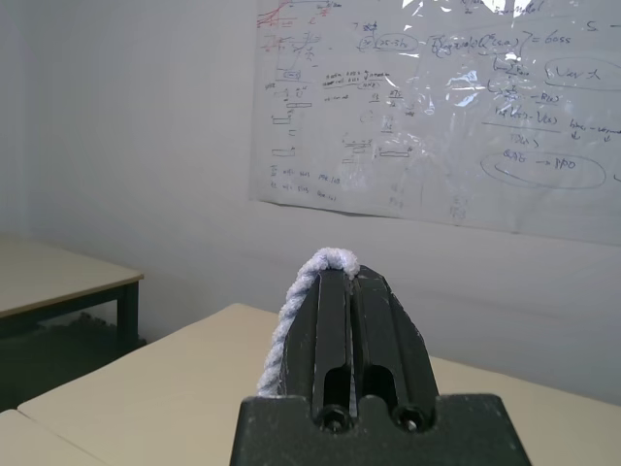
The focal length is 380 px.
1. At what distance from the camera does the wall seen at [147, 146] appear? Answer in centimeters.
about 119.4 centimeters
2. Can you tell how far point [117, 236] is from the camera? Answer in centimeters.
about 131.6 centimeters
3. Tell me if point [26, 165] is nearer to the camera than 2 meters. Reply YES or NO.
YES
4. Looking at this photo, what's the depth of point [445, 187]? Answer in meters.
about 0.868 meters
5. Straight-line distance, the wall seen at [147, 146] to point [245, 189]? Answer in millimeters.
about 382 millimeters
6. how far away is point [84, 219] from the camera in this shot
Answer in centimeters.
about 137.0 centimeters
